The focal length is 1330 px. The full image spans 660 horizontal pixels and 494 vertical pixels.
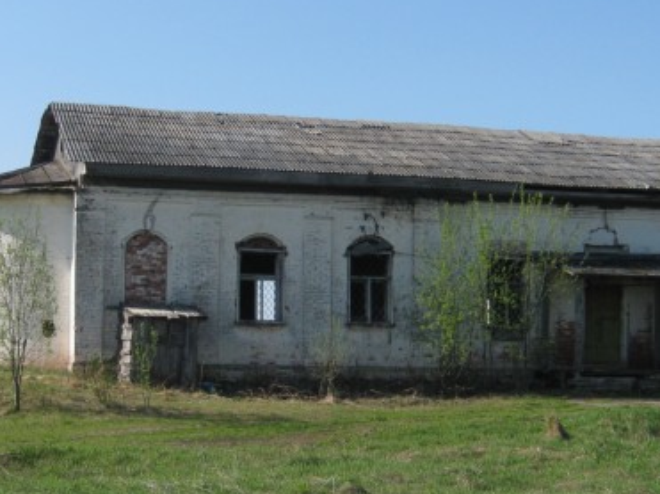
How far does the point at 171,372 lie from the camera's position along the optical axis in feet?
81.2

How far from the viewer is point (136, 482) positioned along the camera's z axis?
48.4ft

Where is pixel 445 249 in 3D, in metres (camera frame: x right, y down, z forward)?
(2.34, 0.06, 27.06)

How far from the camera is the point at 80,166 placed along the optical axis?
25.2 meters

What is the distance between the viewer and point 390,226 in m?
27.5

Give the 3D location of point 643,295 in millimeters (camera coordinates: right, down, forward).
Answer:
(6766, 1059, 29082)

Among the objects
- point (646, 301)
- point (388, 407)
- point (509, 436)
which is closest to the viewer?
point (509, 436)

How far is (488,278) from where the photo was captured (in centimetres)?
2723

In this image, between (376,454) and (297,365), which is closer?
(376,454)

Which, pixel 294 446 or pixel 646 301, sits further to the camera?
pixel 646 301

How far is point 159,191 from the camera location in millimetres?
25826

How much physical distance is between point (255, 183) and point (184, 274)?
7.53 ft

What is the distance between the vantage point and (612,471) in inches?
626

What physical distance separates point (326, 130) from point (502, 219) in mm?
4629

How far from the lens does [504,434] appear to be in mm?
19252

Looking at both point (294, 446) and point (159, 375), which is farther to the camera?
point (159, 375)

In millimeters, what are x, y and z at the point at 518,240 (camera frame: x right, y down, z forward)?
(3878, -127, 27595)

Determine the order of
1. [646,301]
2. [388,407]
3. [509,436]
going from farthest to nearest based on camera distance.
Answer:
[646,301] → [388,407] → [509,436]

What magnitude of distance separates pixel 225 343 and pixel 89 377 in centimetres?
287

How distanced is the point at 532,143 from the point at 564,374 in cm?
627

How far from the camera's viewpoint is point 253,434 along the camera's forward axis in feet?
64.8

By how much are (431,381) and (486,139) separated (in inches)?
266

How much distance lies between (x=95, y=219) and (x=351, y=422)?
271 inches
